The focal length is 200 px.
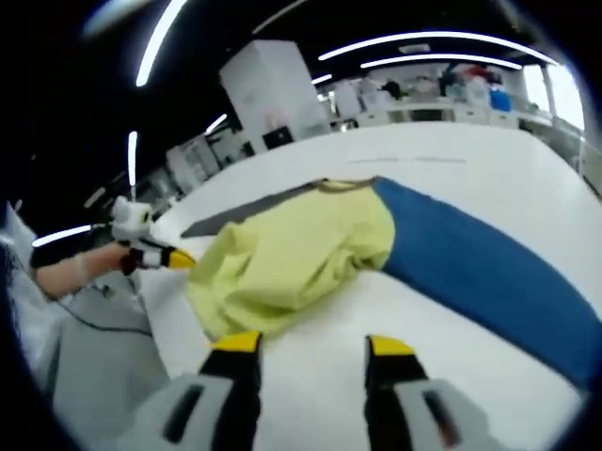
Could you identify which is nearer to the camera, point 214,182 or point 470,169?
point 470,169

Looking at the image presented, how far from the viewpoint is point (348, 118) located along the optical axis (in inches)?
81.90

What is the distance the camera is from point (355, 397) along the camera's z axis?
0.10m

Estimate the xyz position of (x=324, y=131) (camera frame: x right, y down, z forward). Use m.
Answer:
(0.201, -1.632, 2.547)

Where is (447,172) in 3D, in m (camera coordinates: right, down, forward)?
(0.256, -0.132, 0.288)

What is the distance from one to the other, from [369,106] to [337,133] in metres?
1.46

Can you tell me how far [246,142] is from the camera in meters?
3.00

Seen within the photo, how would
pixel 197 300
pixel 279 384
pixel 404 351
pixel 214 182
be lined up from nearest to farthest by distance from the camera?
pixel 404 351 → pixel 279 384 → pixel 197 300 → pixel 214 182

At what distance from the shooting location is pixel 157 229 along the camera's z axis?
0.89 metres

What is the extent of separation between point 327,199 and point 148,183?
615.3 centimetres

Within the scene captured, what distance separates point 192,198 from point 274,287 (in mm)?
1245

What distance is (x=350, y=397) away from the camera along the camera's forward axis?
0.10m

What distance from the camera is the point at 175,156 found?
4418 millimetres

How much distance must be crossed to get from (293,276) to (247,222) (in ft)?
0.82

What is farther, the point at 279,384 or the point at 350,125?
the point at 350,125

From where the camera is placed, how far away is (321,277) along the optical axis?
6.67 inches

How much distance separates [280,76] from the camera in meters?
2.10
